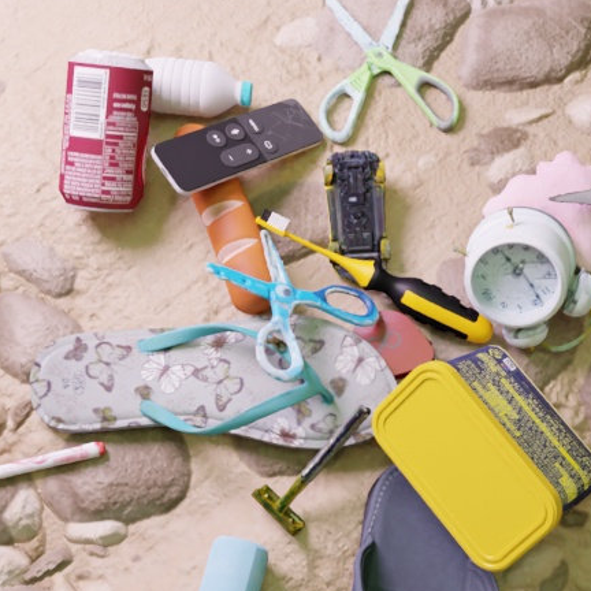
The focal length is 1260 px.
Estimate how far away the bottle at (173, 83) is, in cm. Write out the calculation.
Opposite edges: (71, 59), (231, 75)
True size across the line of sight ≈ 12.7 cm
Size in the image = √((231 - 71)² + (75 - 59)²) = 161 px
Distance from the camera = focal length · true size / size in the image = 1260 · 12.7 / 161 = 99.4 cm
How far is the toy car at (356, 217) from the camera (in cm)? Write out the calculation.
Opposite edges: (370, 151), (375, 270)
True size across the line of sight ≈ 9.1 cm
Size in the image = √((375 - 370)² + (270 - 151)²) = 119 px
Distance from the camera = focal length · true size / size in the image = 1260 · 9.1 / 119 = 96.4 cm
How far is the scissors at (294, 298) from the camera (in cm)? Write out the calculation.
Opposite edges: (217, 263), (289, 381)
True size across the line of sight ≈ 9.9 cm
Size in the image = √((289 - 217)² + (381 - 263)²) = 138 px
Distance from the camera = focal length · true size / size in the image = 1260 · 9.9 / 138 = 90.4 cm
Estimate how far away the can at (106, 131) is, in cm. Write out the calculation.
Opposite edges: (112, 51), (98, 211)
True size across the line of sight ≈ 12.0 cm
Size in the image = √((112 - 98)² + (211 - 51)²) = 161 px
Distance from the camera = focal length · true size / size in the image = 1260 · 12.0 / 161 = 93.9 cm
